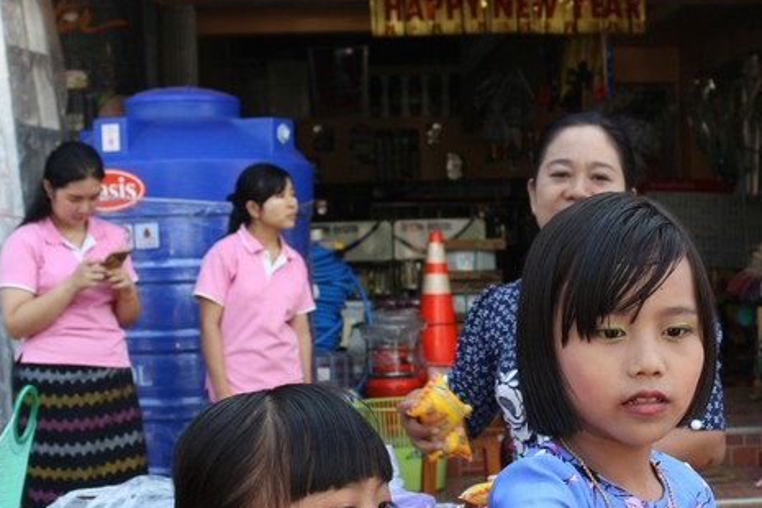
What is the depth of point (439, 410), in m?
2.58
